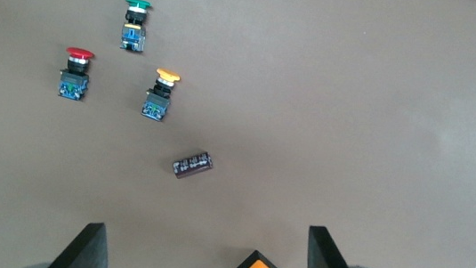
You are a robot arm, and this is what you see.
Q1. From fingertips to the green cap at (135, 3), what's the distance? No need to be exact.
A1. 44 cm

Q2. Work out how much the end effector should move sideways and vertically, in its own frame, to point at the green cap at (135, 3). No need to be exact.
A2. 13 cm to the left, then 18 cm up

